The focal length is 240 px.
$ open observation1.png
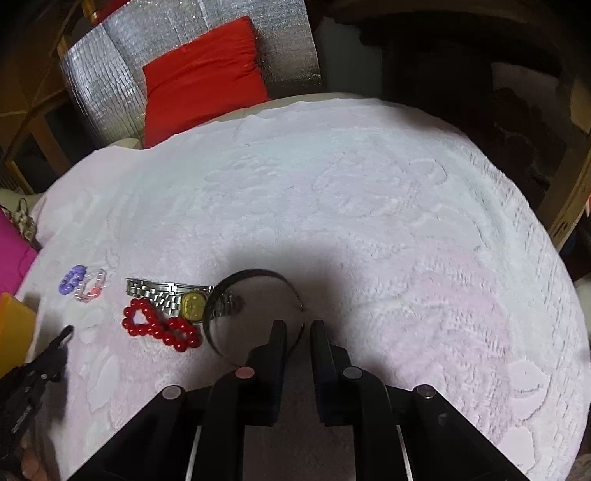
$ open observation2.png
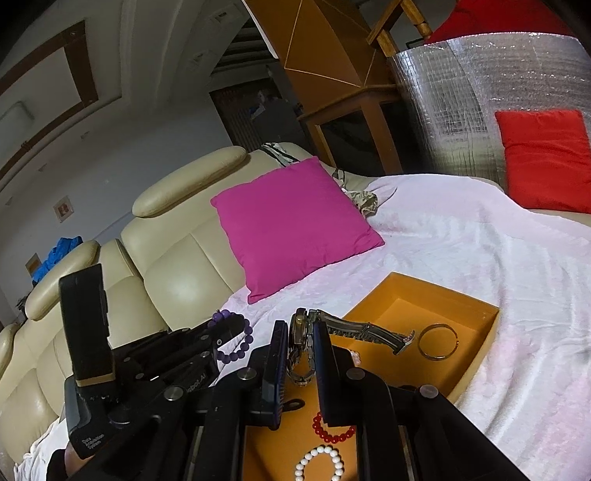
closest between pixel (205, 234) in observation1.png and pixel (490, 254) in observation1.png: pixel (490, 254) in observation1.png
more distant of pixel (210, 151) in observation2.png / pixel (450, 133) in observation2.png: pixel (210, 151) in observation2.png
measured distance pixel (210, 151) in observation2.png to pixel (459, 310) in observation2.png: 180.5 inches
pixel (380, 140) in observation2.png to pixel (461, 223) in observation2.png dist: 21.9 inches
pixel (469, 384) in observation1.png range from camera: 3.3 inches
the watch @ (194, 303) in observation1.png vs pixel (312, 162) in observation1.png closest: the watch @ (194, 303) in observation1.png
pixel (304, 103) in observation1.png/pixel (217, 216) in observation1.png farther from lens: pixel (304, 103) in observation1.png
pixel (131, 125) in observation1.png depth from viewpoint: 30.2 inches
